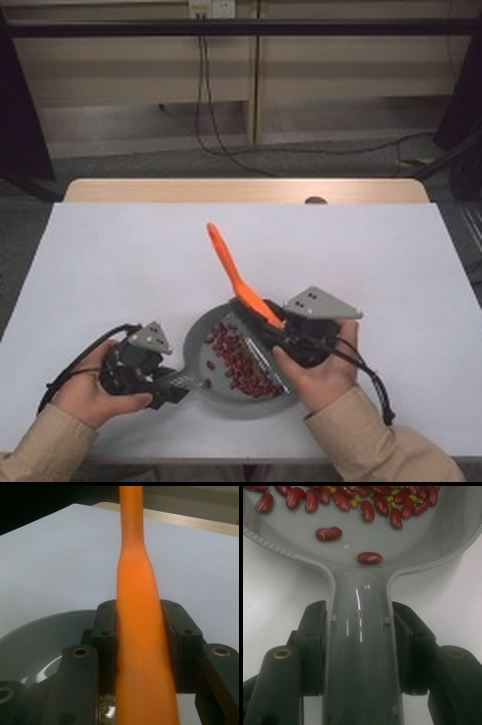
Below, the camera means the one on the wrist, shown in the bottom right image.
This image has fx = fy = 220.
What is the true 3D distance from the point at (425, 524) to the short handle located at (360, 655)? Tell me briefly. ~13.0 centimeters
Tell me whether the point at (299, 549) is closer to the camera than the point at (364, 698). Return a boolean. false
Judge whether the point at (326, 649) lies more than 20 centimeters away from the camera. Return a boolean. false
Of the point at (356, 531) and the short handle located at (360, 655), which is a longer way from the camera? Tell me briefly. Looks like the point at (356, 531).
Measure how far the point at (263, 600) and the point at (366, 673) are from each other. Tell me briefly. 7.6 centimeters
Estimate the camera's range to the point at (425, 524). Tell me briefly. Close to 16.9 centimeters.
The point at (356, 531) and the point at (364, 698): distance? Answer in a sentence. It comes to 10.6 centimeters.
